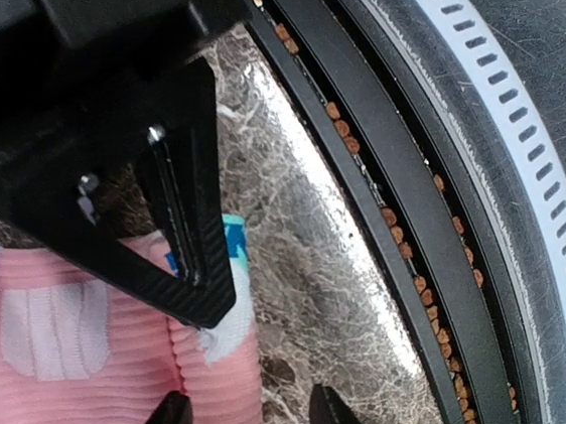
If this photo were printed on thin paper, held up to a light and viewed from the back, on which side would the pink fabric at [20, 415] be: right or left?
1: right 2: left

1

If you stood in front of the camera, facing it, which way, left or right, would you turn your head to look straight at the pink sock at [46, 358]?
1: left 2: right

2

